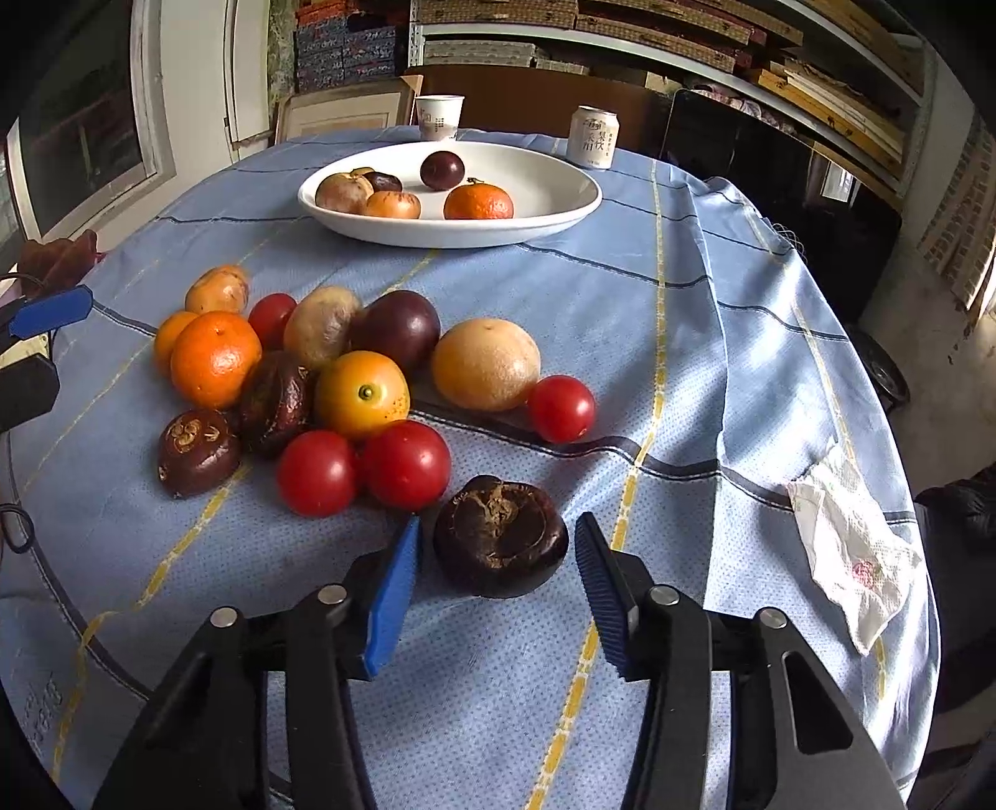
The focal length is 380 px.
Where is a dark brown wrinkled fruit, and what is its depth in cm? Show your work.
Location: (499, 538)
Endpoints: (435, 525), (565, 552)
Size in the image = sqrt((565 - 435)**2 + (552 - 525)**2) = 133 px
True size ~ 4.1 cm
Distance from the camera = focal length * true size / size in the image = 380 * 4.1 / 133 = 11.7 cm
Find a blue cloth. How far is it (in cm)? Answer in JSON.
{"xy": [700, 333], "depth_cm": 20.1}
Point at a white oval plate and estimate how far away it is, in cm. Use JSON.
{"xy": [554, 195], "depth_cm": 31.1}
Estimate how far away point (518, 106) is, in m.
0.967
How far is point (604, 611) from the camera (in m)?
0.084
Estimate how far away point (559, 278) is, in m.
0.237
